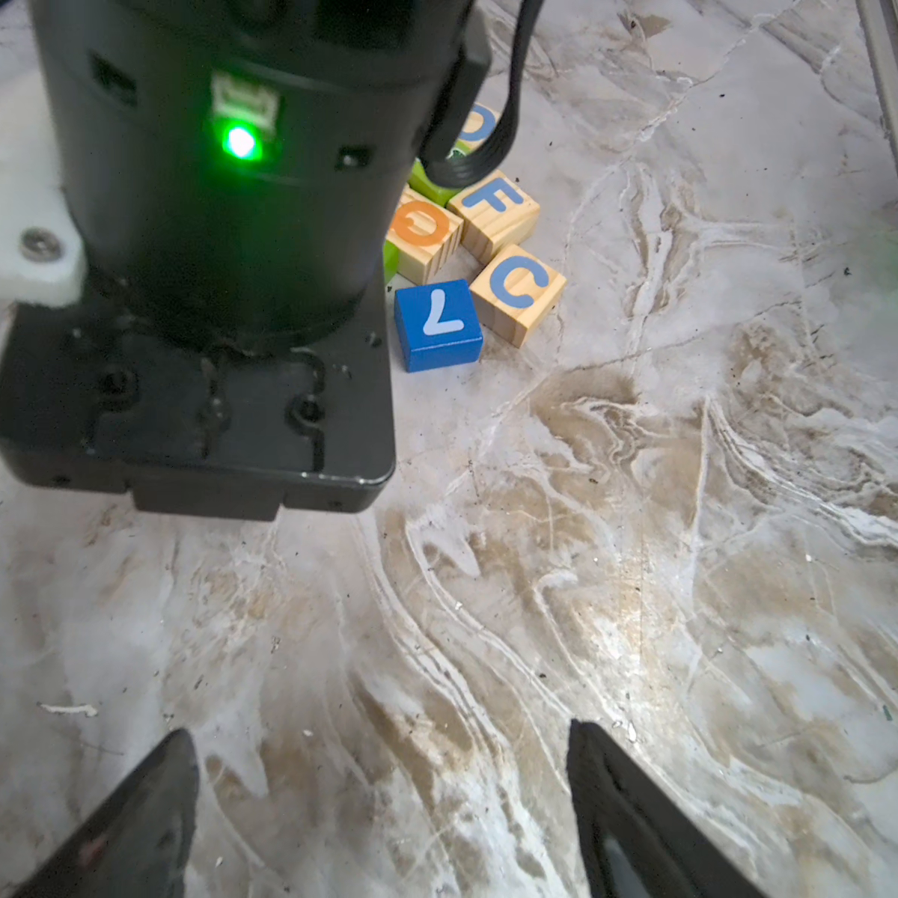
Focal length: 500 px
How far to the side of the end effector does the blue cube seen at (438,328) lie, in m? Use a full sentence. In the left-right direction, the blue cube seen at (438,328) is displaced from the claw by 0.020 m right.
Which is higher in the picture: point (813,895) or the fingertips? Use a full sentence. The fingertips are higher in the picture.
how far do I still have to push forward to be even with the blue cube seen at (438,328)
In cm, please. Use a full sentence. Along where the gripper points, the separation between its tips and the blue cube seen at (438,328) is 13.6 cm.
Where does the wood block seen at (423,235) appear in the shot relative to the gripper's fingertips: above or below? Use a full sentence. In the shot, the wood block seen at (423,235) is above the gripper's fingertips.
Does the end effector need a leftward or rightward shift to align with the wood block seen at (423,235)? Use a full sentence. To center on the wood block seen at (423,235), the arm must translate right.
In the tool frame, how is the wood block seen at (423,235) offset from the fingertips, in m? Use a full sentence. Measured from the fingertips in gripper coordinates, the wood block seen at (423,235) lies 0.015 m right, 0.073 m up and 0.169 m forward.
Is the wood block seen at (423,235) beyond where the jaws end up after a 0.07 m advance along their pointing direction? Yes
